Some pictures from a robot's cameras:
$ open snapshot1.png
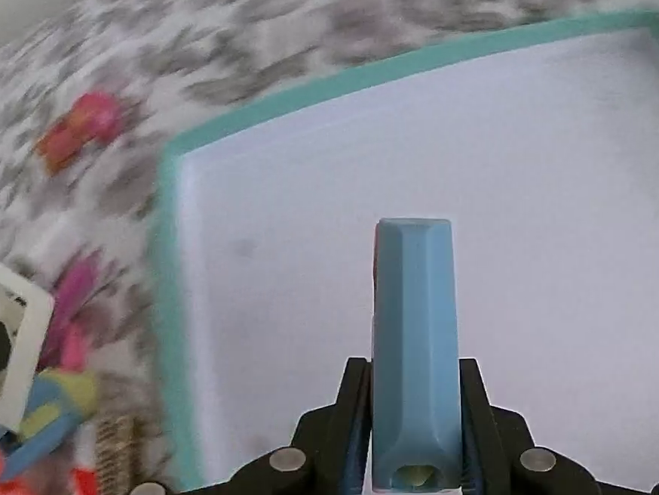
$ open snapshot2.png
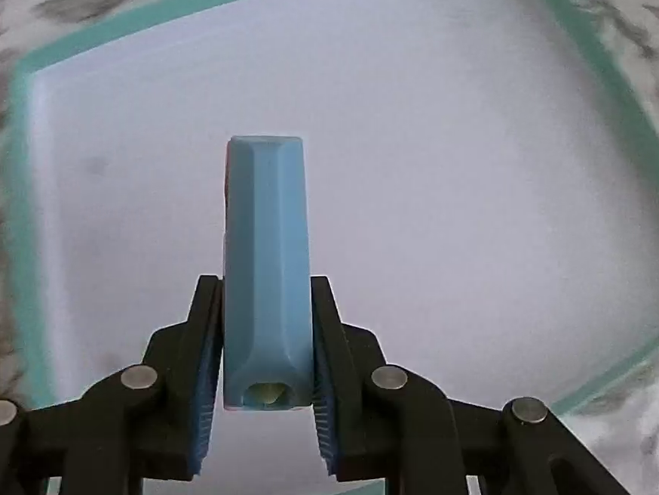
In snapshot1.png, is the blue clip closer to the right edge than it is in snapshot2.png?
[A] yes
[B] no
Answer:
[A] yes
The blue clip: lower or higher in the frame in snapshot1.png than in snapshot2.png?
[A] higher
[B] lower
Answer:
[B] lower
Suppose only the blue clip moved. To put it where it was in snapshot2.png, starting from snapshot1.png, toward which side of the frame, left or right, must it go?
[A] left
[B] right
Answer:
[A] left
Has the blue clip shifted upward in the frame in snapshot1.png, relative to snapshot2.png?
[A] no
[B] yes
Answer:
[A] no
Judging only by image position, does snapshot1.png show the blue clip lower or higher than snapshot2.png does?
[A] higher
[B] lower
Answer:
[B] lower
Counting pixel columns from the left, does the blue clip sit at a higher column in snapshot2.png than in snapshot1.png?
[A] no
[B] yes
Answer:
[A] no
